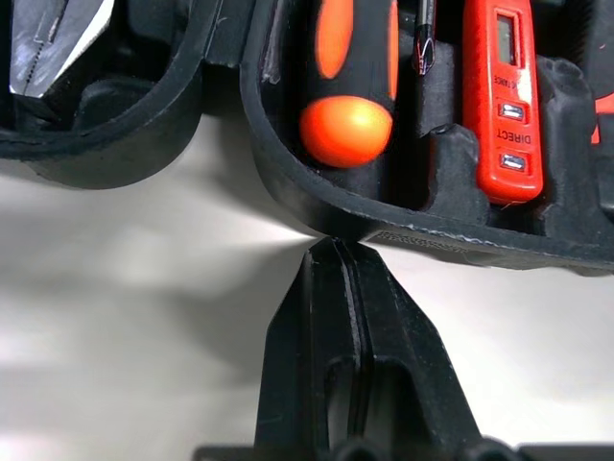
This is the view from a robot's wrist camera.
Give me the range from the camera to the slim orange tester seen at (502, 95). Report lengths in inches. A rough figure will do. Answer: 4
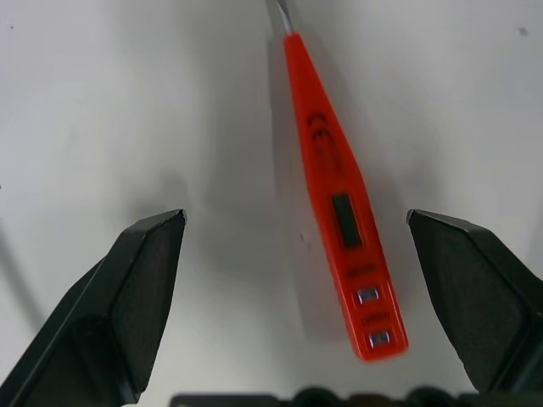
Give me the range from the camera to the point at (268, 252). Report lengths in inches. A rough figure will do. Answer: 4
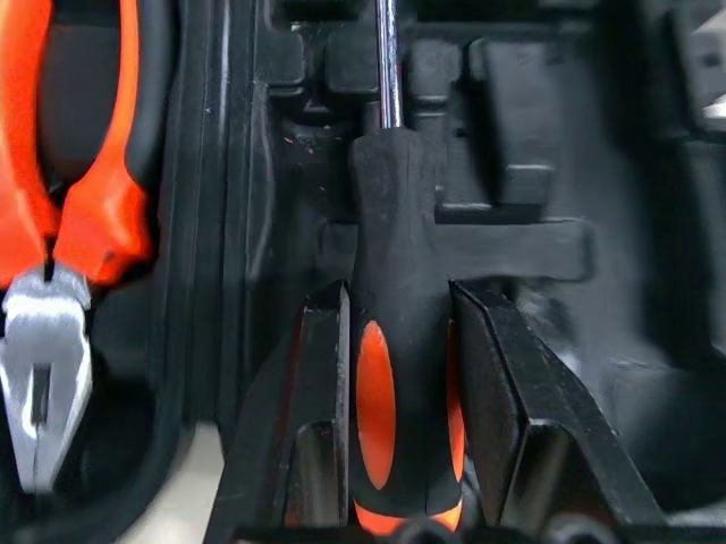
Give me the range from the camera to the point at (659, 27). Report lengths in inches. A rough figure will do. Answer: 5
